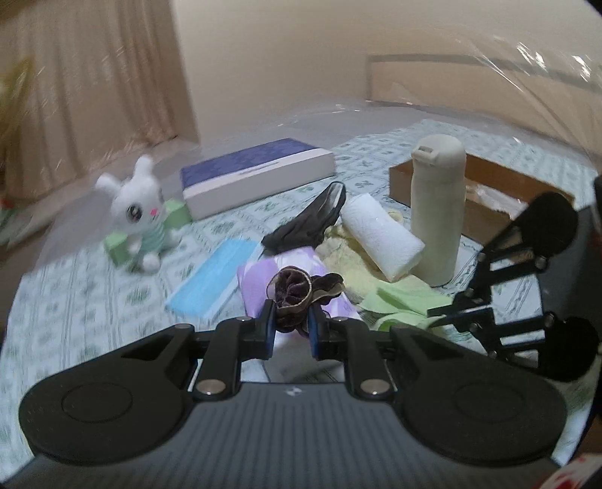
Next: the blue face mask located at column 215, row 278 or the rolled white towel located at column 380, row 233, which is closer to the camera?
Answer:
the rolled white towel
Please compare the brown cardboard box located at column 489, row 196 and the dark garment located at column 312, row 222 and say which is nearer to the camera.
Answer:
the dark garment
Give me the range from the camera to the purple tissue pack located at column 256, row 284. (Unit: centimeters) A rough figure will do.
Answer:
~28 centimetres
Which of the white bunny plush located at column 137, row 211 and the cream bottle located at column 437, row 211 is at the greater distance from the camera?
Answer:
the white bunny plush
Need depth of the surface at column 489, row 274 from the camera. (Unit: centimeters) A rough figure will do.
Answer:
~17 centimetres
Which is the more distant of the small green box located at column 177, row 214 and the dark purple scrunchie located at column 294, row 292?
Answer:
the small green box
